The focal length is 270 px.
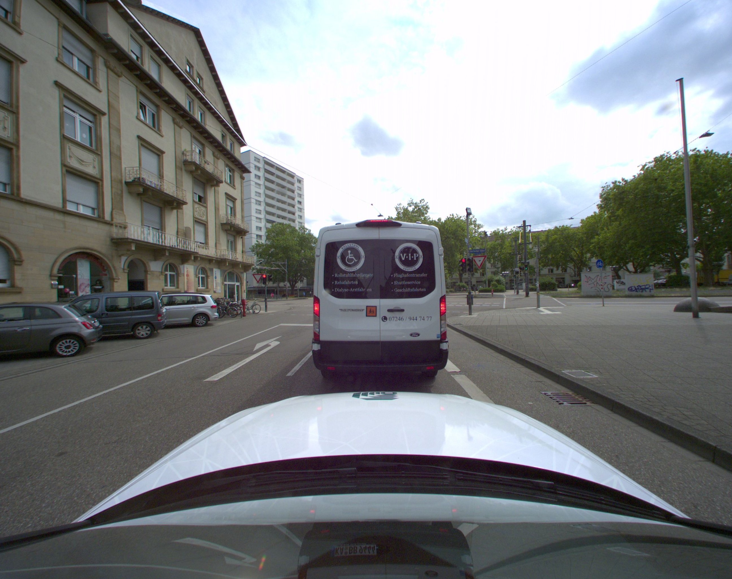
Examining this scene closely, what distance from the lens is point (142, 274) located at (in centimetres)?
1772

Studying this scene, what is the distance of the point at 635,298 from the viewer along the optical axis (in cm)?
2125

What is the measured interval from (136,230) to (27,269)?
6087mm

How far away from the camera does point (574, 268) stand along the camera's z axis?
75060mm

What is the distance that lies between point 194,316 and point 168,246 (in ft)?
26.9

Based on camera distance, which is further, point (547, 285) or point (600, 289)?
point (547, 285)

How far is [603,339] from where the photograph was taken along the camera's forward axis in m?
6.49

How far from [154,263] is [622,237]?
62.5 meters

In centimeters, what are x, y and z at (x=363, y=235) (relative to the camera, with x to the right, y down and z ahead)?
(-11, -75, 397)

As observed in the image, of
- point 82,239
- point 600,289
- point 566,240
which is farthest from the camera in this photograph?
point 566,240

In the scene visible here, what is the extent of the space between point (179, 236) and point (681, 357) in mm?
26023

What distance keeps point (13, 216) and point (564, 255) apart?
86767mm

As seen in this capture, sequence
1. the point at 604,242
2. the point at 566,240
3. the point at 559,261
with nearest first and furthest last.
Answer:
the point at 604,242 < the point at 566,240 < the point at 559,261

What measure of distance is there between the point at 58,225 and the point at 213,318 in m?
8.04

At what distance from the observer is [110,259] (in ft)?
50.0

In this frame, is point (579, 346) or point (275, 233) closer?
point (579, 346)

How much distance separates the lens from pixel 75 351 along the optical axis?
25.3ft

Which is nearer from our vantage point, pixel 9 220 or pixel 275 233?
pixel 9 220

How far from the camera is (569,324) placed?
357 inches

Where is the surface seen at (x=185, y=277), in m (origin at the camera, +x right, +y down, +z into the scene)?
(-14.36, -0.79, 21.14)

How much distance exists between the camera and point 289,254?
72016 millimetres

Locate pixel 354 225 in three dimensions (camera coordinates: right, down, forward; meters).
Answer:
(-0.25, -0.91, 4.07)

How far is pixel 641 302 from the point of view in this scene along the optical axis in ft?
60.0
